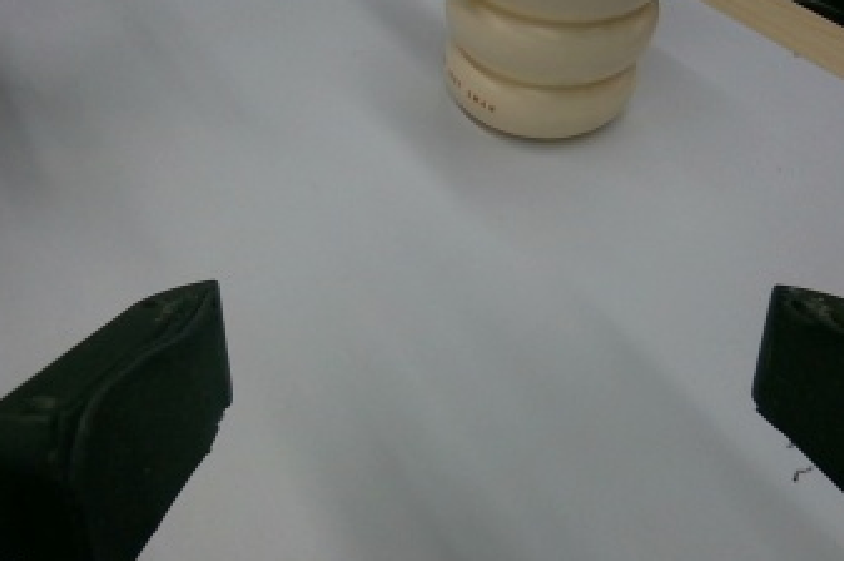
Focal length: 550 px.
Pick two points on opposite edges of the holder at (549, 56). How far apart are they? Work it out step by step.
Physical size: about 9.3 cm
Opposite edges: (447, 53), (639, 53)
Size in the image = 639 - 447 = 192 px
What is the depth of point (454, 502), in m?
0.181
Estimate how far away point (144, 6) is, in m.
0.351
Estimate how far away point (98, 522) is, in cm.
5.6
